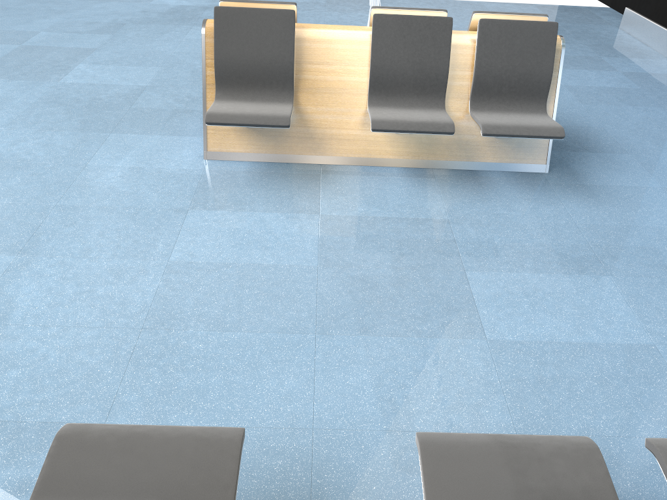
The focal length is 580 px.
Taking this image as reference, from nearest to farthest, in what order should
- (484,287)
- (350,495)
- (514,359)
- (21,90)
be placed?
(350,495) → (514,359) → (484,287) → (21,90)

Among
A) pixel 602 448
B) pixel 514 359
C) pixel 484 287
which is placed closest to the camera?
pixel 602 448

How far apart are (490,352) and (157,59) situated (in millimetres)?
4397

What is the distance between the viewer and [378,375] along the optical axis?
2295 millimetres

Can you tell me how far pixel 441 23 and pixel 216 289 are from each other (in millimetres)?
2148

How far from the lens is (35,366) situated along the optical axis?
2.25m

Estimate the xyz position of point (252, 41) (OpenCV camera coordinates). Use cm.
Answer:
(-50, -127, 353)

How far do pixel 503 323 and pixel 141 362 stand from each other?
5.12ft

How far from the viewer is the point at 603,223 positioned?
3.34 m

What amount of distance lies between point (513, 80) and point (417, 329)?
1.94 m

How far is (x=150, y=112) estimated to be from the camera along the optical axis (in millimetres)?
4377

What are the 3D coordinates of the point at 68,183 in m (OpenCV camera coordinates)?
(-1.58, -0.39, 3.44)

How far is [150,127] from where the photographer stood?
4.16 m

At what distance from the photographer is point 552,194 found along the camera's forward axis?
3.59 metres

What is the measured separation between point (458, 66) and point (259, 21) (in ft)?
4.16

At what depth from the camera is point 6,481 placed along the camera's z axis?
6.07 ft

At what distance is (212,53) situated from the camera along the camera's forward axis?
11.8 ft

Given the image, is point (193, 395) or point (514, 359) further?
point (514, 359)

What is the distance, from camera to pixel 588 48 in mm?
6445

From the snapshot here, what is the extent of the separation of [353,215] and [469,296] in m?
0.87

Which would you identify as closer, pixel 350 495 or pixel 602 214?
pixel 350 495

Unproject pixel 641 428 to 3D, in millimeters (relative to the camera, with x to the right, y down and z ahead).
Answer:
(1143, 660, 2140)

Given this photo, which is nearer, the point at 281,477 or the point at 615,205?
the point at 281,477
